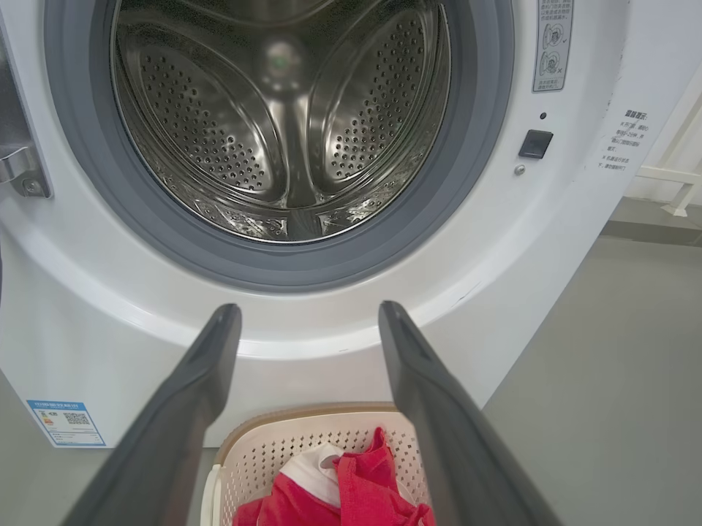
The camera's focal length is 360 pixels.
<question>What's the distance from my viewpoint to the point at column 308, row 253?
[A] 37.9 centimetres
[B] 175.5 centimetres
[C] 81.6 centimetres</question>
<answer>[A]</answer>
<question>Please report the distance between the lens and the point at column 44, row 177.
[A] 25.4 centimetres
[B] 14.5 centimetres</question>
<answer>[A]</answer>
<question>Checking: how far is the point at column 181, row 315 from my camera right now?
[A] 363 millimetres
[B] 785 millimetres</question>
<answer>[A]</answer>
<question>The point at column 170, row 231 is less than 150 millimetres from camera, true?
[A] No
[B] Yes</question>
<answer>[A]</answer>
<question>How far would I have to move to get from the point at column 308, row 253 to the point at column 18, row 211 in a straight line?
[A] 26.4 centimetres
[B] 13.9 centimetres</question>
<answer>[A]</answer>
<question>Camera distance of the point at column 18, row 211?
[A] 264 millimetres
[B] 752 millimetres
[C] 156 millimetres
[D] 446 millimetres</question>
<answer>[A]</answer>
